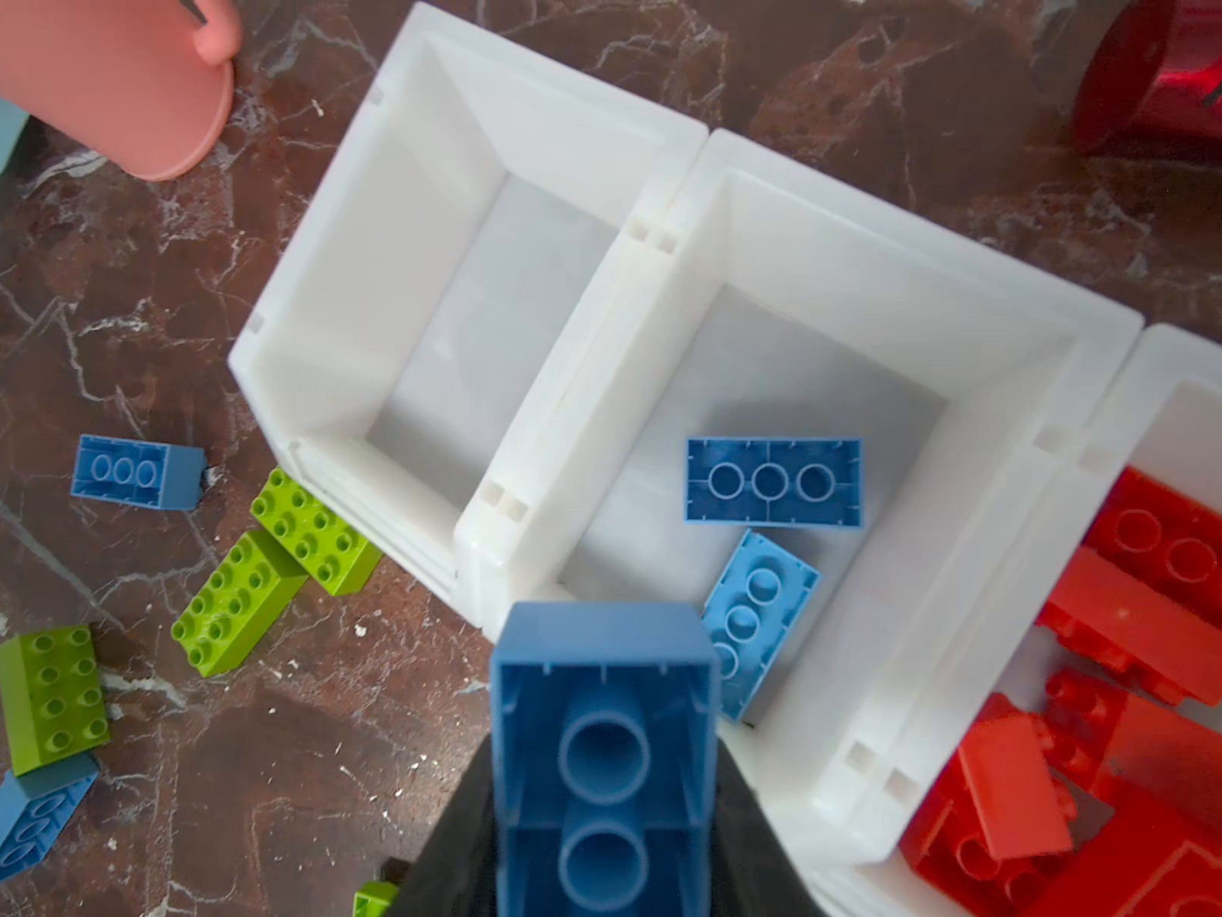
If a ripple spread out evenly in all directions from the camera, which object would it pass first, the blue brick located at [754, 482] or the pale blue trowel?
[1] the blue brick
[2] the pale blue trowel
[1] the blue brick
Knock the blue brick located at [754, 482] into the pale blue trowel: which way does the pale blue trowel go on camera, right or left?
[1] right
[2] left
[2] left
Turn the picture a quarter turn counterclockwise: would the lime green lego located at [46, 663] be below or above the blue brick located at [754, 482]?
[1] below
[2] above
[1] below
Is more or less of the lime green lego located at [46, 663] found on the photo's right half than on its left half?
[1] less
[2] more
[1] less
